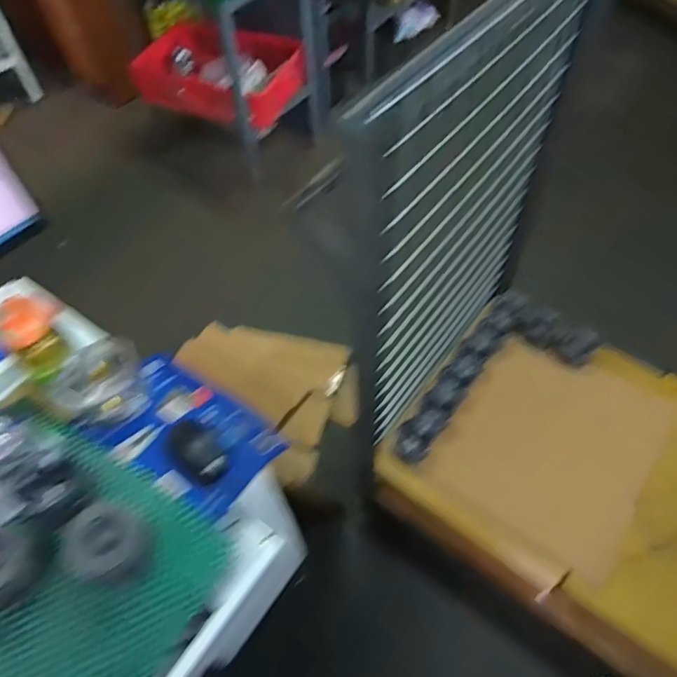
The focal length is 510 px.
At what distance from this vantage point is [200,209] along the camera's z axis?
7.149 ft

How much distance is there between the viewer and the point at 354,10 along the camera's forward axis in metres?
2.302

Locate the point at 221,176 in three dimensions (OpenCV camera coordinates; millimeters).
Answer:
(-513, -713, 2221)

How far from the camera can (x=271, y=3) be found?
6.132ft

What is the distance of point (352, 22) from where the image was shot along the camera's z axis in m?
2.333

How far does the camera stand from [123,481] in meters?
0.756

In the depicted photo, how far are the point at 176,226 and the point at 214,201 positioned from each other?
19.6cm

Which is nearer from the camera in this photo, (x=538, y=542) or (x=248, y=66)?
(x=538, y=542)

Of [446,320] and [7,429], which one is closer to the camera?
[7,429]

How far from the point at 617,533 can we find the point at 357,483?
26.27 inches

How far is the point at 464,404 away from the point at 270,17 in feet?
5.337

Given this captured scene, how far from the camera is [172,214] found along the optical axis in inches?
86.10

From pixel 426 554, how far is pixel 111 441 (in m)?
0.861

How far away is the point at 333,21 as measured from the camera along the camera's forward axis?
2.293 meters

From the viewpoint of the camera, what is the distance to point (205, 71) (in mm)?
2290

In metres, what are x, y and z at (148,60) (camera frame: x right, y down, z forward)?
(-0.795, -1.161, 2.111)

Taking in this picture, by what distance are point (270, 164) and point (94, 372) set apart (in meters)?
1.596

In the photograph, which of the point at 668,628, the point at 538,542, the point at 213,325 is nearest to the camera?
the point at 538,542

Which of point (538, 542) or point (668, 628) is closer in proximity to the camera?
point (538, 542)

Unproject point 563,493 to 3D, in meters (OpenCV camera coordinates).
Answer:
(0.522, 0.359, 1.175)

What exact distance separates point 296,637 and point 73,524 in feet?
2.873

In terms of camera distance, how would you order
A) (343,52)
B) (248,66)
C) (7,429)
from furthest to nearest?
(343,52) > (248,66) > (7,429)

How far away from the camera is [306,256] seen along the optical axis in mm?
2075
